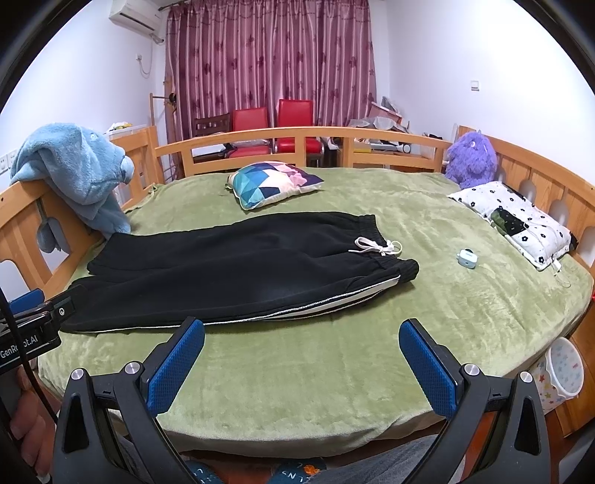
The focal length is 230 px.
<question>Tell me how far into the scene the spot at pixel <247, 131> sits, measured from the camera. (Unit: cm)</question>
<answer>108.1 cm</answer>
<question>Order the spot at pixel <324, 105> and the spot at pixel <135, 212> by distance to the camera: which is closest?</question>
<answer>the spot at pixel <135, 212></answer>
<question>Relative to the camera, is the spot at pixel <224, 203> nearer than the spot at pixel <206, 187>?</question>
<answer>yes</answer>
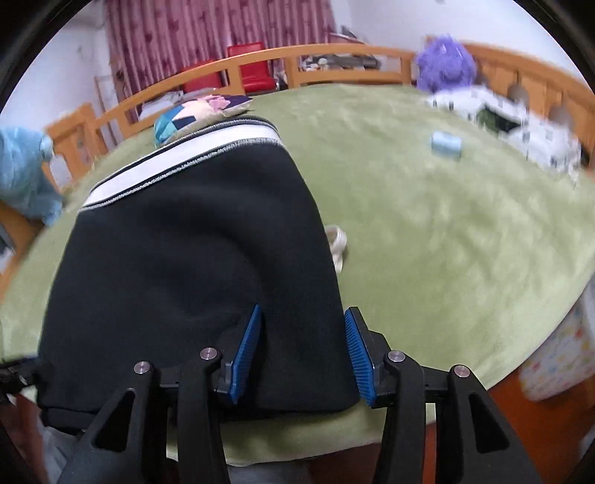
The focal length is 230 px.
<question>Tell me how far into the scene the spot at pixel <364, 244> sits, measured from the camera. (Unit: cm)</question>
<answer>19.7 cm</answer>
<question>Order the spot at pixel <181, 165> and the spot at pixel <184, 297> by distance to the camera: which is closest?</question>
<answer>the spot at pixel <184, 297></answer>
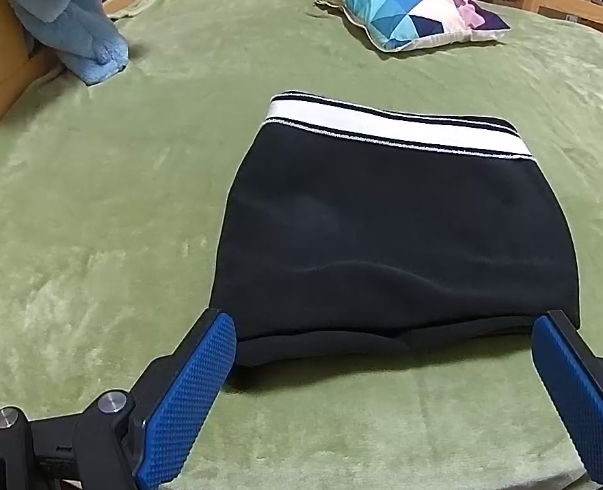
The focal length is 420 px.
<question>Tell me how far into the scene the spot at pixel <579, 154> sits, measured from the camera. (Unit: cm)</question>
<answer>53.2 cm</answer>
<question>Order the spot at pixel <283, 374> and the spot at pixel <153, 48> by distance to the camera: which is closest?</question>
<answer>the spot at pixel <283, 374></answer>
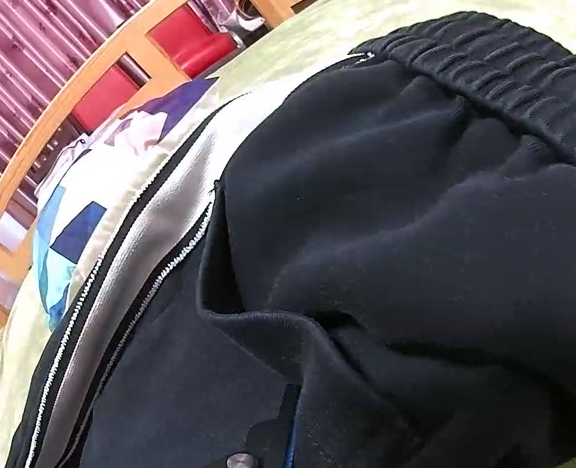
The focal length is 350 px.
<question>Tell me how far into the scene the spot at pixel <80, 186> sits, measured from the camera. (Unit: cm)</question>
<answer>37.5 cm</answer>
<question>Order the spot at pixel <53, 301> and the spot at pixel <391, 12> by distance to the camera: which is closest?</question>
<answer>the spot at pixel <53, 301></answer>
